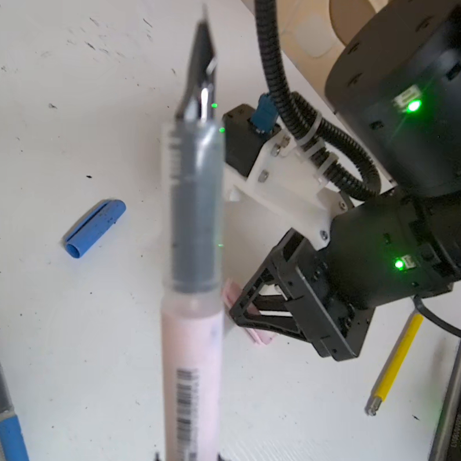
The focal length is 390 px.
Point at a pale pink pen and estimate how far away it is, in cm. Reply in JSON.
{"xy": [194, 135], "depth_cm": 5.9}
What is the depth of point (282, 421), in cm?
29.8
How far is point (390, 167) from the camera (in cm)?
15.3
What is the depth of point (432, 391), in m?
0.405
